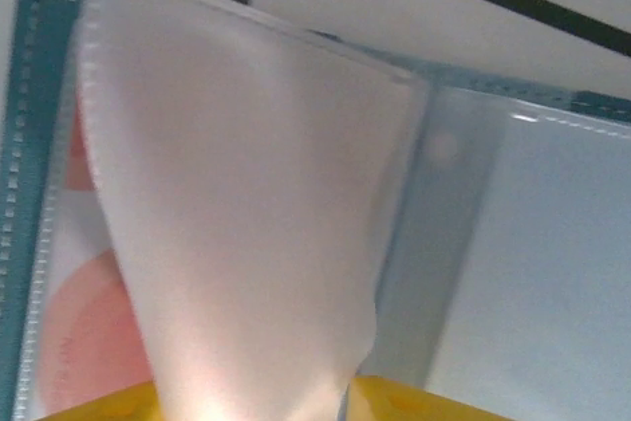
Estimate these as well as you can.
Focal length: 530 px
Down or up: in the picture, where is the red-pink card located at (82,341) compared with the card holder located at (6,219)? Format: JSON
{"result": "down"}
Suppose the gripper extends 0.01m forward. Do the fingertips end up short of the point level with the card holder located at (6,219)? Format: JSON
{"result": true}
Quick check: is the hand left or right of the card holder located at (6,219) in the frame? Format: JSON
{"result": "right"}
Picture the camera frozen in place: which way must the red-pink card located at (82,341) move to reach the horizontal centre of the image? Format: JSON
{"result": "right"}
